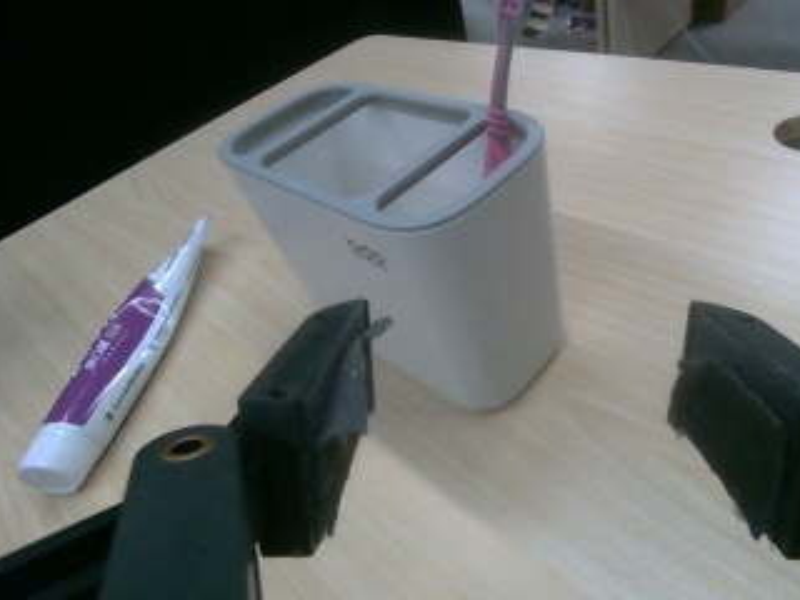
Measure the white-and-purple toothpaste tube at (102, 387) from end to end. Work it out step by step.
Actual span: about 18.7 cm
Edges: (42, 489), (206, 217)
Span in the image = sqrt((206 - 42)^2 + (489 - 217)^2) = 318 px
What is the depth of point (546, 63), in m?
0.517
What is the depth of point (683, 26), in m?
2.103
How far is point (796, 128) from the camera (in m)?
0.377
